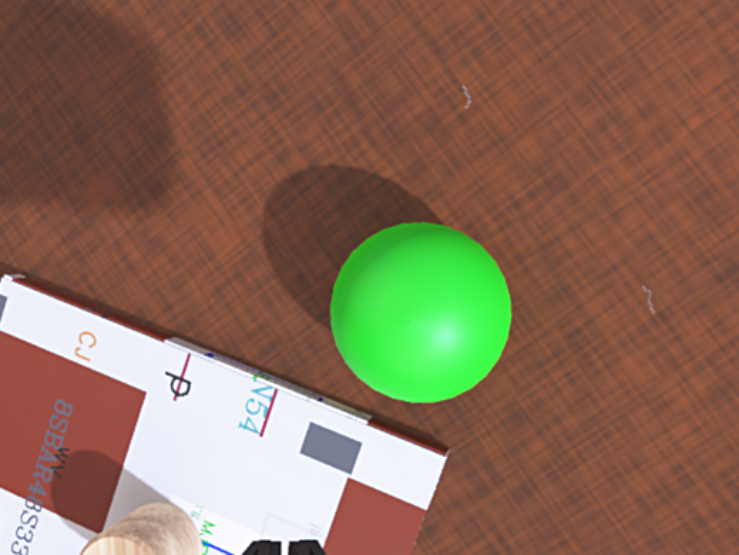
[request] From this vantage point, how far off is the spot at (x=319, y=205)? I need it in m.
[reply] 0.291 metres
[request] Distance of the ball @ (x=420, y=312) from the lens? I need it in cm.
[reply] 22.9 centimetres
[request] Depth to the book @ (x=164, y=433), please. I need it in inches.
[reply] 11.6 inches
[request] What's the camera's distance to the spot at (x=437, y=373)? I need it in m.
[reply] 0.235 metres
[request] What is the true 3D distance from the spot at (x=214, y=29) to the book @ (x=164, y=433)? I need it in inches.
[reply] 5.8 inches
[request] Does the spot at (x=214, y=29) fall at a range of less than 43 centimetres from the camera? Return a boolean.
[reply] true
